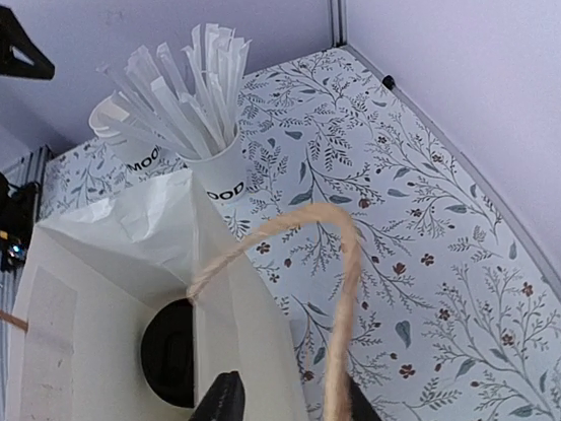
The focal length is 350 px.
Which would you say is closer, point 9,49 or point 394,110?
point 9,49

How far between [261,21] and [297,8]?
0.09m

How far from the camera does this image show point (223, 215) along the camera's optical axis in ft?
1.60

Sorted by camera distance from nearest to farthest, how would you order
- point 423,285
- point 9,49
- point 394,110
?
point 9,49 → point 423,285 → point 394,110

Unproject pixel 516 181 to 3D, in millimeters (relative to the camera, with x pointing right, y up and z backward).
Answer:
(331, 41, -405)

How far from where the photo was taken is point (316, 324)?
384mm

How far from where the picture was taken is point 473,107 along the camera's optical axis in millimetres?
439

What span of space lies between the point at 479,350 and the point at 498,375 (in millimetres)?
40

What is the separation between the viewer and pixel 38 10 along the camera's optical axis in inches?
17.94

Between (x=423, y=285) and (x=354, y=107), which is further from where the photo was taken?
(x=354, y=107)

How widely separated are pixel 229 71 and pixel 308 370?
345 millimetres

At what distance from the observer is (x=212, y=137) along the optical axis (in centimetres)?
43.9

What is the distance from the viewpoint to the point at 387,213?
453 millimetres

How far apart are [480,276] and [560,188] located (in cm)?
15.4

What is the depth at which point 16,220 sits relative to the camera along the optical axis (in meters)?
0.51

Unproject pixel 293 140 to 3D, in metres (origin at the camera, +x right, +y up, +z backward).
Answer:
(0.021, 0.113, -0.552)

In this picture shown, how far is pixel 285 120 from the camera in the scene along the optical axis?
1.910 ft

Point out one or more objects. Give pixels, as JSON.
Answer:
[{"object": "twine handle", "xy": [342, 302]}]
